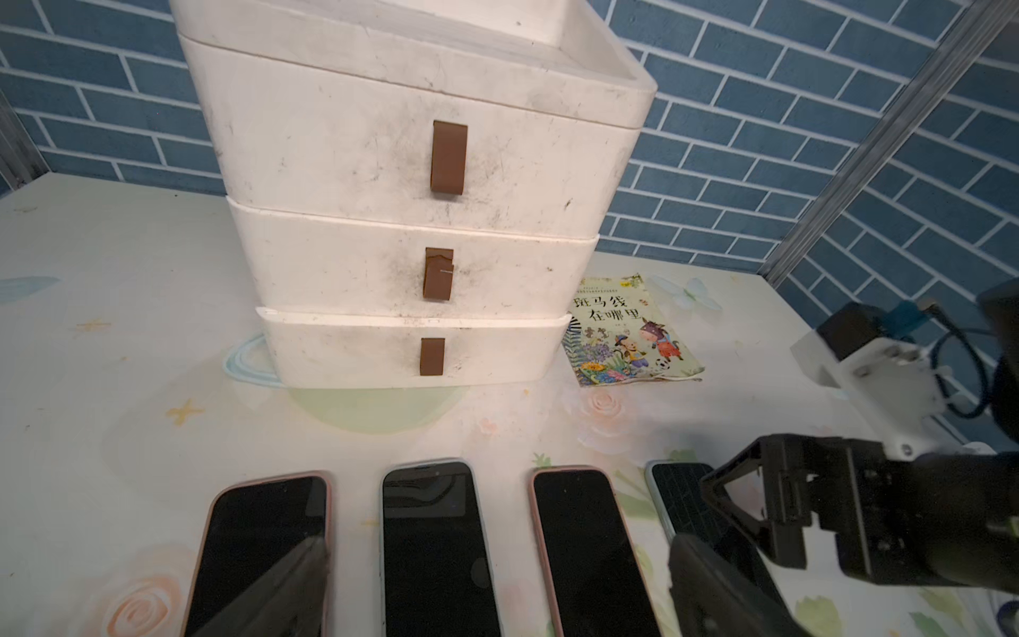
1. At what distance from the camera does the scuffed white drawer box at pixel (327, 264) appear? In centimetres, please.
25.5 centimetres
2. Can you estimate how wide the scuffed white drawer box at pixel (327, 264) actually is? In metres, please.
0.072 metres
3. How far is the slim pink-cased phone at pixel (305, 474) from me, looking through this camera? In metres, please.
0.262 metres
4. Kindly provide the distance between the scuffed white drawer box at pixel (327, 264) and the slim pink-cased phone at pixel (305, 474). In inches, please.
5.7 inches
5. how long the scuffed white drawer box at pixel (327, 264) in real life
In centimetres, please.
24.9 centimetres
